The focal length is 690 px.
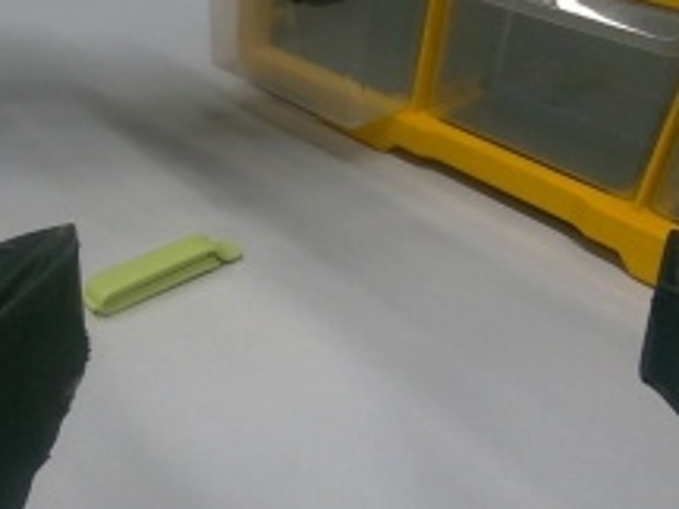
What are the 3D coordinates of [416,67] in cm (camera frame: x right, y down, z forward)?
(3.9, -9.6, 34.9)

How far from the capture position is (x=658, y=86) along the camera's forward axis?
10.81 inches

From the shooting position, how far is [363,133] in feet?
1.24

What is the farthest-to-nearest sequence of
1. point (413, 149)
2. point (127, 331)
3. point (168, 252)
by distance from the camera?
1. point (413, 149)
2. point (168, 252)
3. point (127, 331)

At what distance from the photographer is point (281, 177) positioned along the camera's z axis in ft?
1.12

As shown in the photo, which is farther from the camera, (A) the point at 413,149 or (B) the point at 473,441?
(A) the point at 413,149

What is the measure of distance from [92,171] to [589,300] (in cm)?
23.5

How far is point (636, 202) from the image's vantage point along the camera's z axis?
0.30 meters

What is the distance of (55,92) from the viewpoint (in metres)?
0.40

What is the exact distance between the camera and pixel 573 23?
0.28 metres

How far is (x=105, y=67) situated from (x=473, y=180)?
25.6 centimetres

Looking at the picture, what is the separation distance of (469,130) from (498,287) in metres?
0.10

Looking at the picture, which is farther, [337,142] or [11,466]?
[337,142]

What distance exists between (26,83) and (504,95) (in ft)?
0.94

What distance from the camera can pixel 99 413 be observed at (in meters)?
0.21

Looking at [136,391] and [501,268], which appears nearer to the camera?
[136,391]

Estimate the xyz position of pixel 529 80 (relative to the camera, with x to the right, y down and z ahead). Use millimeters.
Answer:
(86, -80, 314)

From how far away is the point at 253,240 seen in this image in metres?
0.29

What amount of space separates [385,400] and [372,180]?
0.15 meters

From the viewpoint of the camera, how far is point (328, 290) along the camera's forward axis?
0.27 meters

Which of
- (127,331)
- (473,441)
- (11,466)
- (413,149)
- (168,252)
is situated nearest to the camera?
(11,466)

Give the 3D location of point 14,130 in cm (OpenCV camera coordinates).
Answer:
(-17.6, -6.7, 35.6)

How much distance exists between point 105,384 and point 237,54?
0.21 meters
